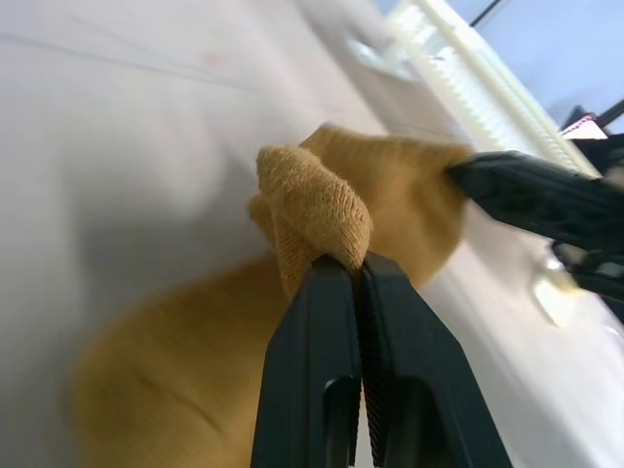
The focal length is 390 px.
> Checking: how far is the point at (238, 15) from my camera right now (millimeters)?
309 mm.
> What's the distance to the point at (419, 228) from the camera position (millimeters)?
Approximately 168 mm.
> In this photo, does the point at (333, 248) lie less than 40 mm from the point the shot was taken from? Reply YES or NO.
NO
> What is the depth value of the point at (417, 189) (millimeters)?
About 165 mm.
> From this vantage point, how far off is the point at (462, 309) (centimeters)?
Roughly 26.2 cm from the viewpoint.
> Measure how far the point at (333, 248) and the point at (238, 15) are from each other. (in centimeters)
approx 29.5 cm
